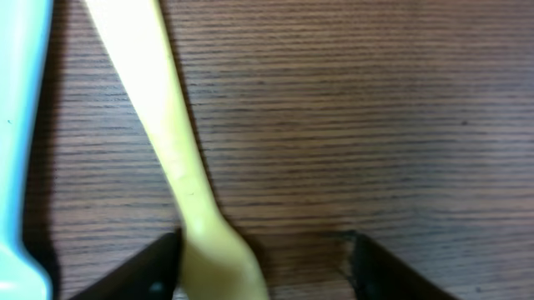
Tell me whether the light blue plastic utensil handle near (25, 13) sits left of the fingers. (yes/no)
Yes
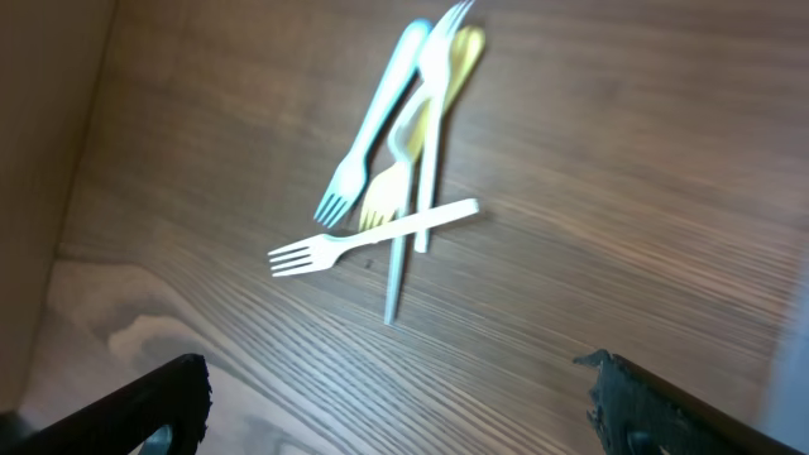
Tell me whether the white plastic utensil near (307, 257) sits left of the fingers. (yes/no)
Yes
